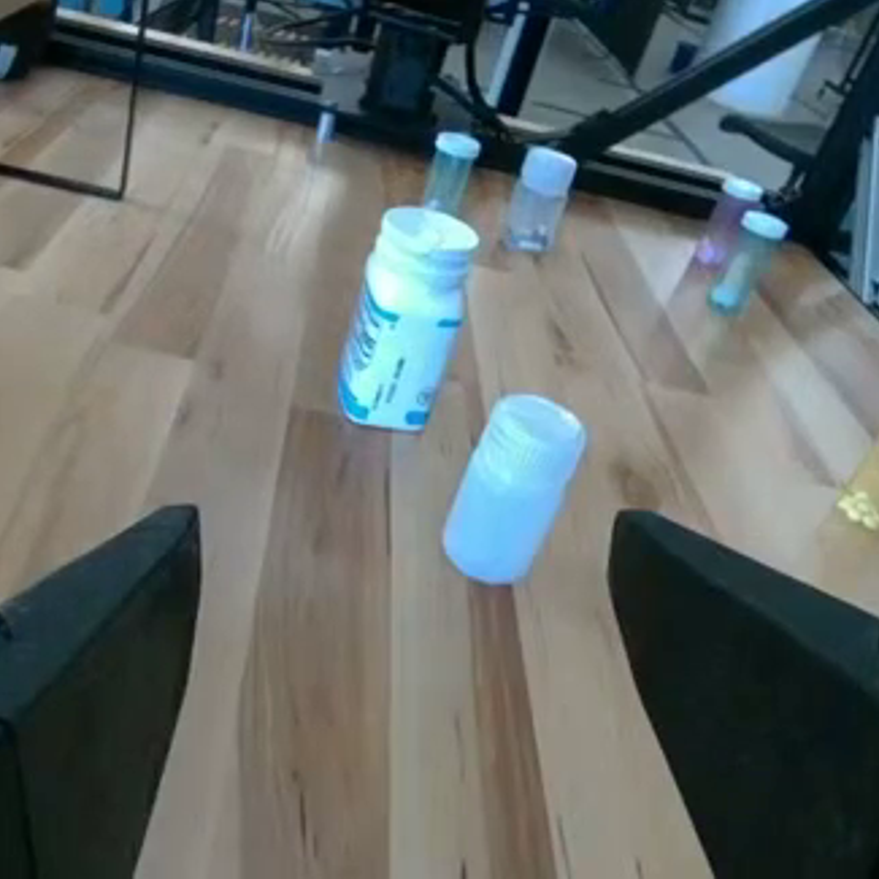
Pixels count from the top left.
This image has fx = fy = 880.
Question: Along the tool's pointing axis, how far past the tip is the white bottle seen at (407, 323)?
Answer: roughly 239 millimeters

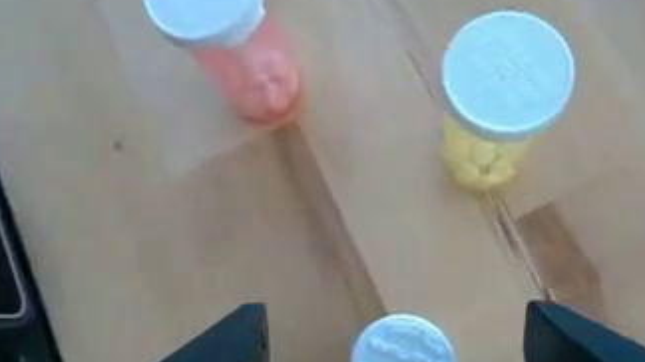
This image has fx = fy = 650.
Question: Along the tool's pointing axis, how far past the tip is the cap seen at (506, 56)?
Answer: roughly 37 millimeters

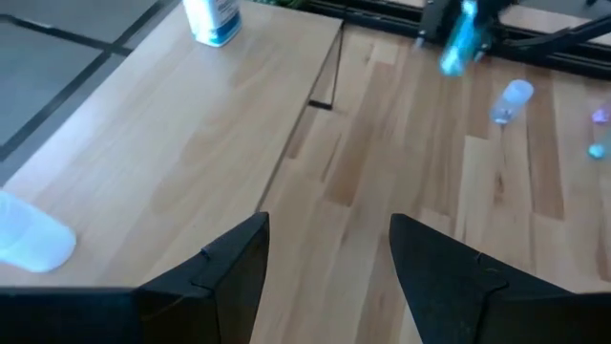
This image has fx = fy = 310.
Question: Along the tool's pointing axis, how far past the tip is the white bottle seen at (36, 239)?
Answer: roughly 69 millimeters

